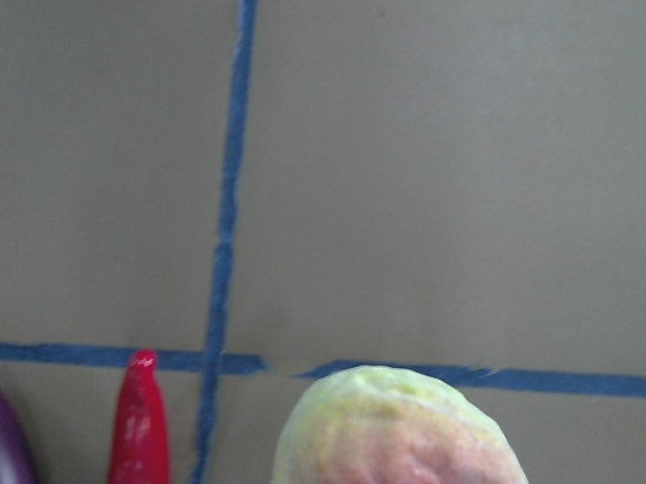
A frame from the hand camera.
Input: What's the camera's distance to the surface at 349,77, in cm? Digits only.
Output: 29.2
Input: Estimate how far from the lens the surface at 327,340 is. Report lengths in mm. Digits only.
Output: 268
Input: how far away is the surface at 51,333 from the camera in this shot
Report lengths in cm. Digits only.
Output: 27.8
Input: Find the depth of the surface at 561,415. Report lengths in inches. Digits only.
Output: 10.0
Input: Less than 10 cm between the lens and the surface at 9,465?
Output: no
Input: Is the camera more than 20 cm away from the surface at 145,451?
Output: yes
